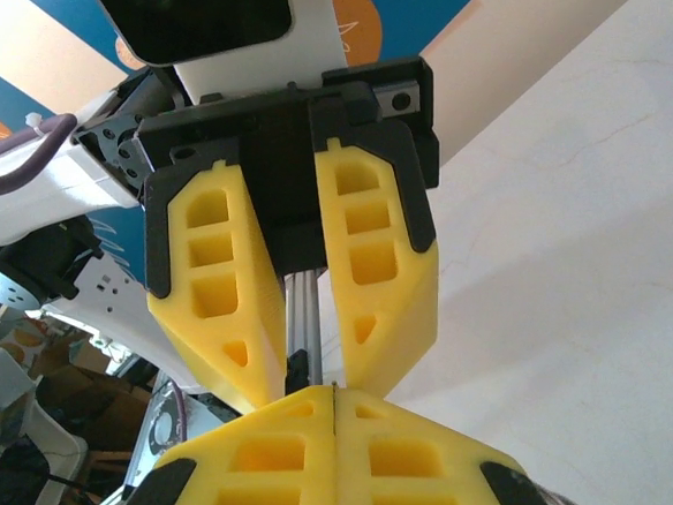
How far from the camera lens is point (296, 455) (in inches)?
2.85

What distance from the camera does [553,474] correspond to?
33.4 cm

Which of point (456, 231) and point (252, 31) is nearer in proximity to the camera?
point (252, 31)

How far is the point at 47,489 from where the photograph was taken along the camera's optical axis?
225.5cm

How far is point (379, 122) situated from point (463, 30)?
2.018 feet

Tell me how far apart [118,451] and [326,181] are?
3207 millimetres

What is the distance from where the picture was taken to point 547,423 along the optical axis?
357 mm

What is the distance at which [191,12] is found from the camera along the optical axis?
0.371ft

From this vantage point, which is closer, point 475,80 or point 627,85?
point 627,85

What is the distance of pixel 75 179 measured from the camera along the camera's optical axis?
0.909ft

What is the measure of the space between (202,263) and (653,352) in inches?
13.61

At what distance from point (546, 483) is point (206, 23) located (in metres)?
0.368

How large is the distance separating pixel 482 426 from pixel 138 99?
36.7 cm

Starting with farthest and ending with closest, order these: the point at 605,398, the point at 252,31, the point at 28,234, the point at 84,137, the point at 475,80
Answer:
1. the point at 475,80
2. the point at 28,234
3. the point at 605,398
4. the point at 84,137
5. the point at 252,31

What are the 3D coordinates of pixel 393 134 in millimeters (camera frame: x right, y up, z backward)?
(15, 32, -121)

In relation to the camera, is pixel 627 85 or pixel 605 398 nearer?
pixel 605 398

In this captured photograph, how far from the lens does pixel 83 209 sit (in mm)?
304

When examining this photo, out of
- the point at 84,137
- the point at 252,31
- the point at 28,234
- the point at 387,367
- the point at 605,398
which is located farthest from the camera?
the point at 28,234

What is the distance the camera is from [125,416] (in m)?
2.903

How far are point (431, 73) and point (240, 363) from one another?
10.7 cm

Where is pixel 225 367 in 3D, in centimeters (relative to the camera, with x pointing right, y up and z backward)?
(-2.4, -2.5, -9.7)

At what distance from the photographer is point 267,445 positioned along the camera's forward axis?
7.2 centimetres

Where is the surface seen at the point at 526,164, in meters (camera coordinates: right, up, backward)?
(0.229, 0.107, -0.546)
